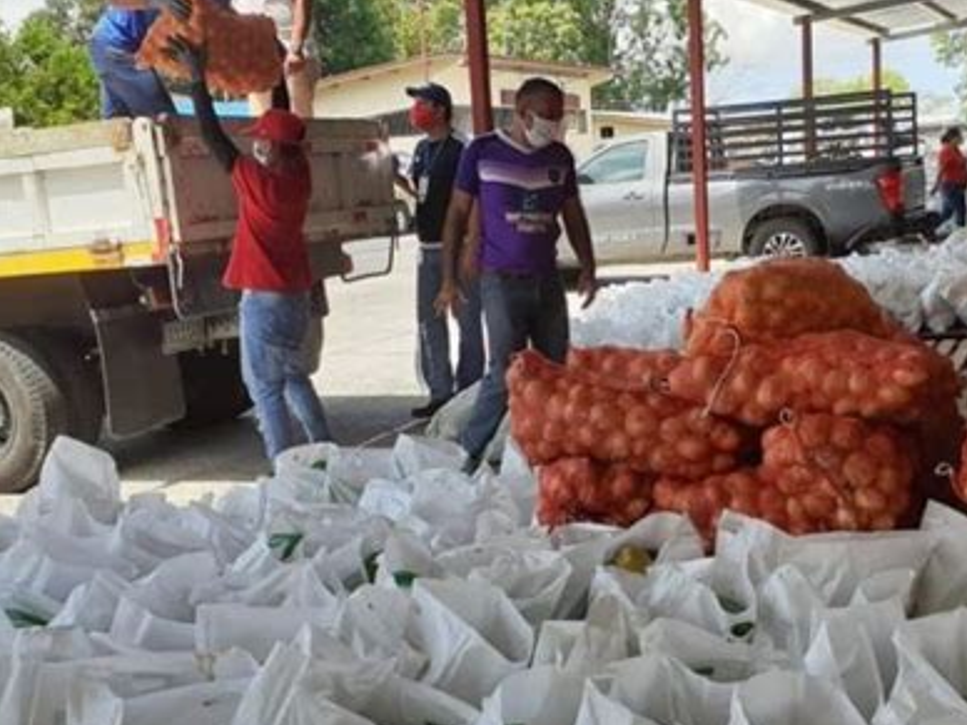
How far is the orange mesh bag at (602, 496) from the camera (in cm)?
266.4
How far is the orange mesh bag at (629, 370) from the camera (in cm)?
276.6
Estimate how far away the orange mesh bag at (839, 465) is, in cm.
238.1
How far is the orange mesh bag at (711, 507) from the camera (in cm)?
251.2
